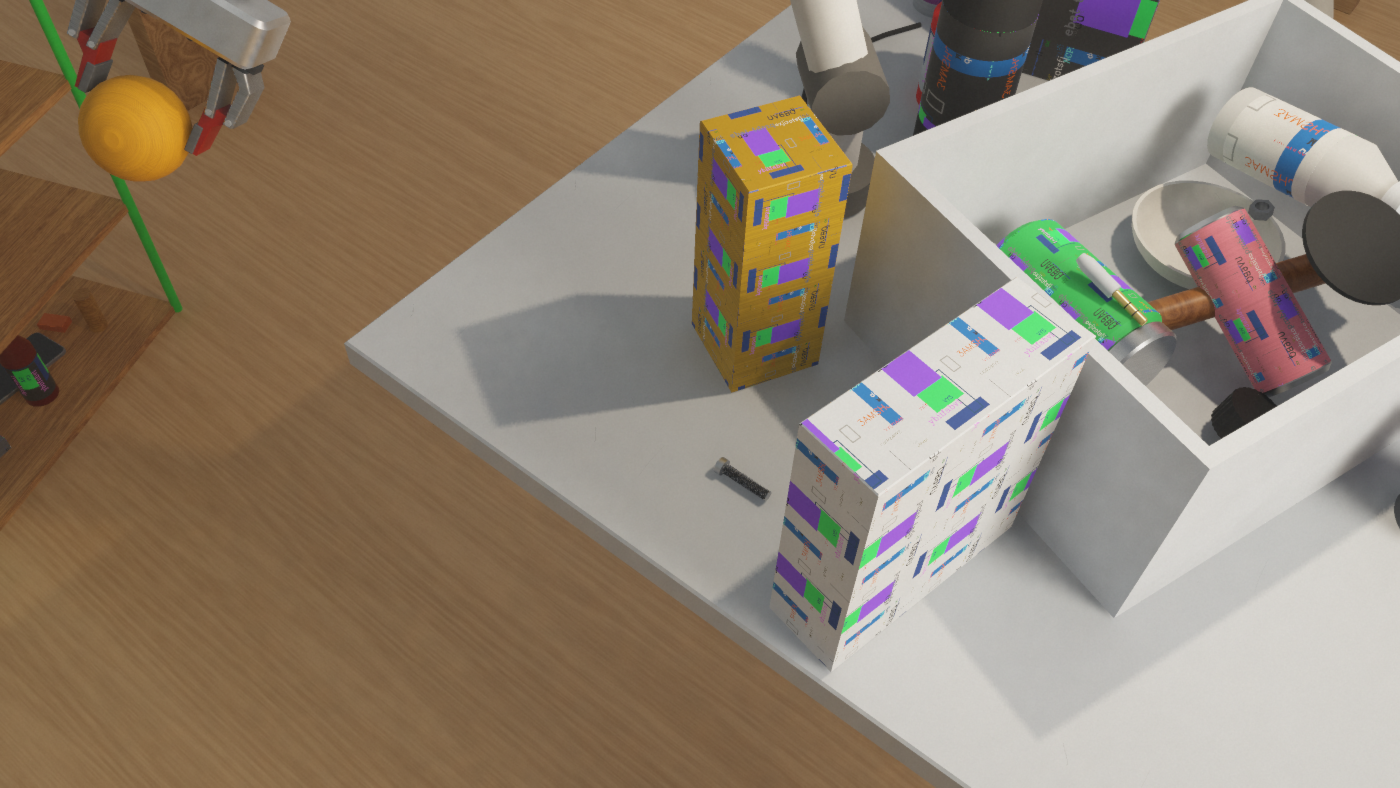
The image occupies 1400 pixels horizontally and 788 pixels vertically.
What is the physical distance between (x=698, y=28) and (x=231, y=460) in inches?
55.28

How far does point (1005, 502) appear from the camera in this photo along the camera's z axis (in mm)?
762

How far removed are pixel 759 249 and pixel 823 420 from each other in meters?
0.190

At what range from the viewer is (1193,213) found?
0.997m

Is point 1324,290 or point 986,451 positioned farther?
point 1324,290

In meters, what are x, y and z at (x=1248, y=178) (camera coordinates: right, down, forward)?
(0.472, -0.185, 1.023)

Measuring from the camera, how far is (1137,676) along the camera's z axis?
2.460 ft

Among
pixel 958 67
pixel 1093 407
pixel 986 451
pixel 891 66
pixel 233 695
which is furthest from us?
pixel 233 695

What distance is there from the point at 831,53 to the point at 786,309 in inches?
8.05

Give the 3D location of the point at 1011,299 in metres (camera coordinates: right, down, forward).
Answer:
(0.177, -0.054, 0.674)

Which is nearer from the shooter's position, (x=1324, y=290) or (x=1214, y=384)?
(x=1214, y=384)

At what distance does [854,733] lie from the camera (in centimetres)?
164.2

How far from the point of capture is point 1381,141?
90.4 cm

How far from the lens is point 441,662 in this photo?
5.535ft

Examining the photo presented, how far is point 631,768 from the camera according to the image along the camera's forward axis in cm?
160.1

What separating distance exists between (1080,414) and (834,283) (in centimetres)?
28.3

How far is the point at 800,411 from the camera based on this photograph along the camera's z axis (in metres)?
0.873
